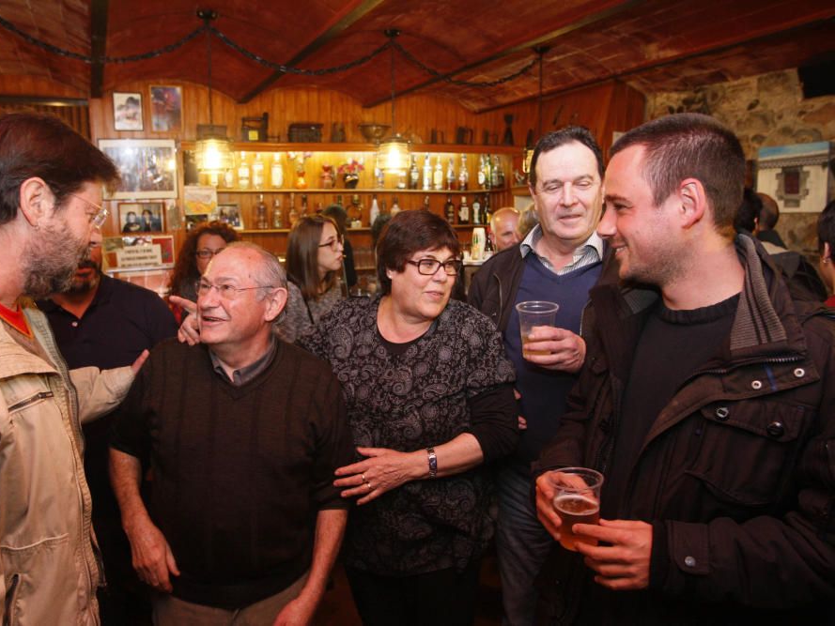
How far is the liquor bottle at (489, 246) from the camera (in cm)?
632.0
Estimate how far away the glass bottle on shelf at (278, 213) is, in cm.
790.2
